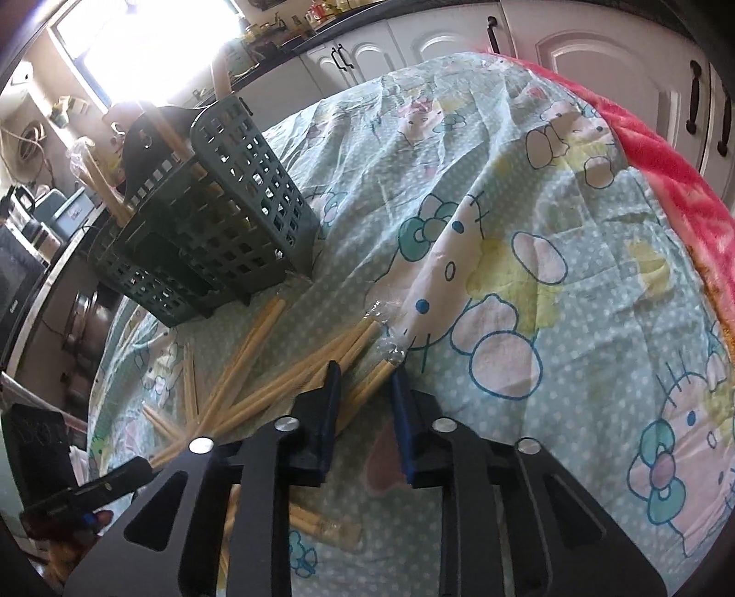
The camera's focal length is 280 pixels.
How far away from the viewer does pixel 448,142 sit? Use centimeters. Leave out the unit.
20.0
Who's closer to the camera, pixel 514,251 or pixel 466,140?
pixel 514,251
quick check: pixel 396,407 or pixel 236,258 closer to cam?
pixel 396,407
Would pixel 571,301 be farther from the viewpoint than pixel 421,141? Write 1 for yes and 0 for no.
0
Determine the distance from pixel 448,142 to pixel 571,301. Use centimeters. Leave out the unit.
16.5
how far pixel 396,407 from pixel 236,258
Use centimeters. Leave out the unit.
13.5
